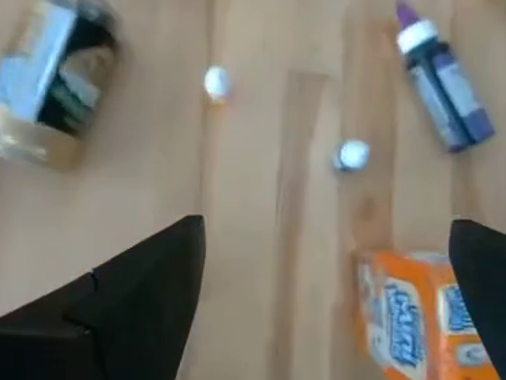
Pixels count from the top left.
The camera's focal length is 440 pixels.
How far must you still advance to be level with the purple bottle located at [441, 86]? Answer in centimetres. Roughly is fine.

21 centimetres forward.

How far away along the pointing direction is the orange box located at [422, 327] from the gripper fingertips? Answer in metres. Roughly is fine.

0.08 metres.

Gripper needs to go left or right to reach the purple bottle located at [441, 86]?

I'm going with right.

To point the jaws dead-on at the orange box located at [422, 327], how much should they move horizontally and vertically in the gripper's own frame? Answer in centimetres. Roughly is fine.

Move 5 centimetres to the right and 9 centimetres down.

